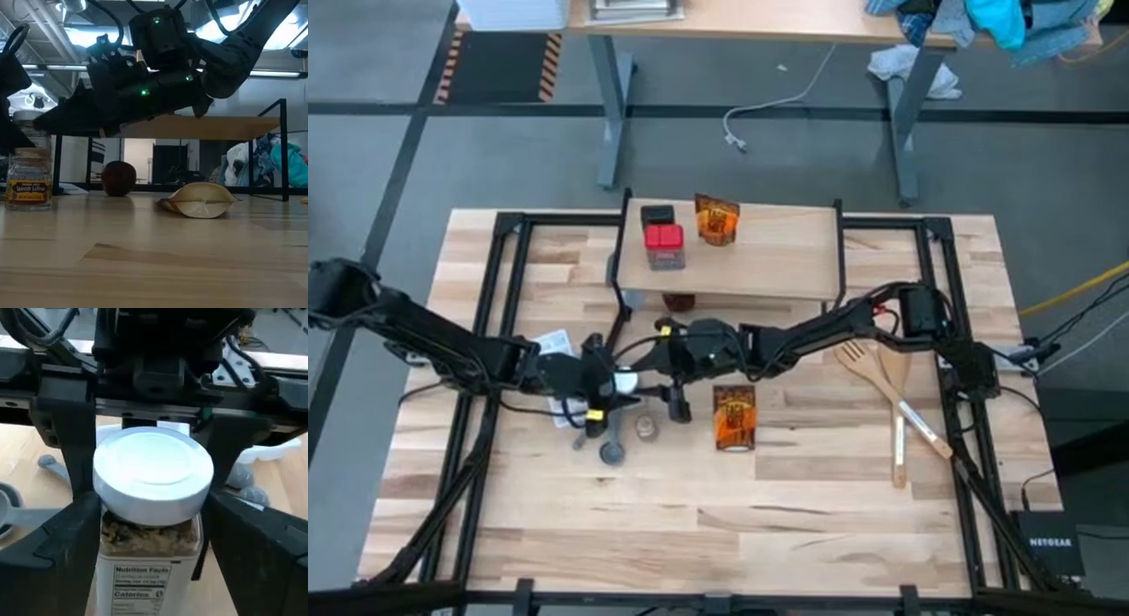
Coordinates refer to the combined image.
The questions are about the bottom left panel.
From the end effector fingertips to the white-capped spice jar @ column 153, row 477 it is 0.016 meters.
